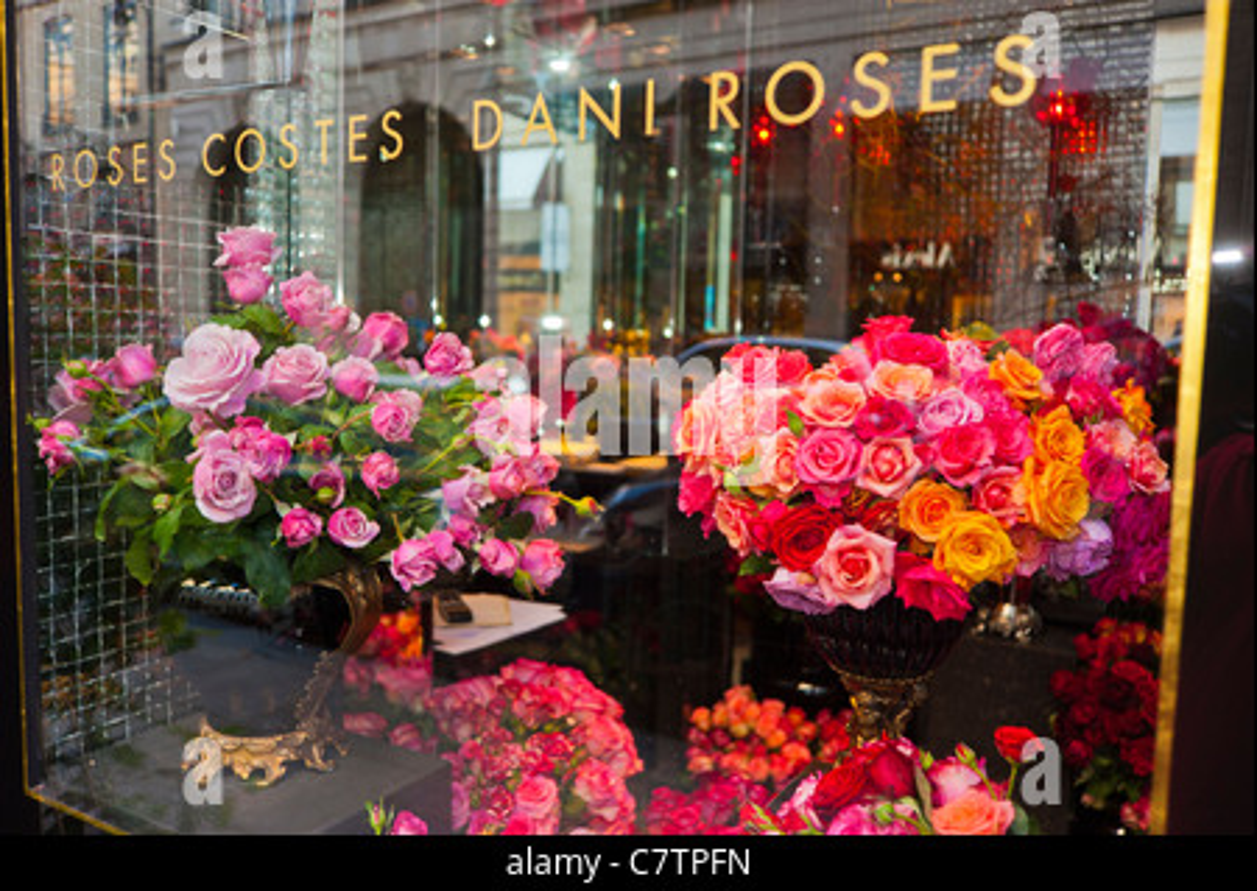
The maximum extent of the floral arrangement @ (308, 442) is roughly 0.5 meters.
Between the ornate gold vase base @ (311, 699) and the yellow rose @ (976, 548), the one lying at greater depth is the ornate gold vase base.
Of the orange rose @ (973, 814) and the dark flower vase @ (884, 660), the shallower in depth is the orange rose.
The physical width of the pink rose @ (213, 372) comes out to 0.1 meters.
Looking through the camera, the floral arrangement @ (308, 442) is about 1.6 meters away.
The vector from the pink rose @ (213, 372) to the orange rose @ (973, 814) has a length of 0.8 meters.
